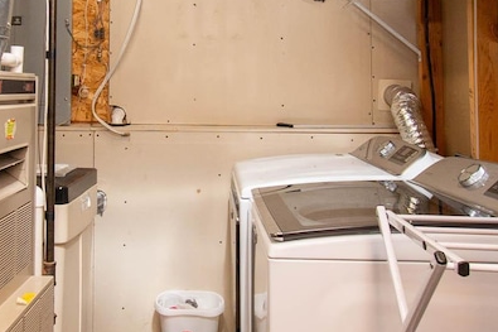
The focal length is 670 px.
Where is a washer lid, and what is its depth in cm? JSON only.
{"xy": [344, 207], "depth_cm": 153.5}
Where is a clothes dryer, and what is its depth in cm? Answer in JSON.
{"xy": [241, 225], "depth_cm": 213.3}
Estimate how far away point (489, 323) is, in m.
1.301
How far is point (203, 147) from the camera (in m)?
2.763
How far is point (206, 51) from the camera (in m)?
2.837
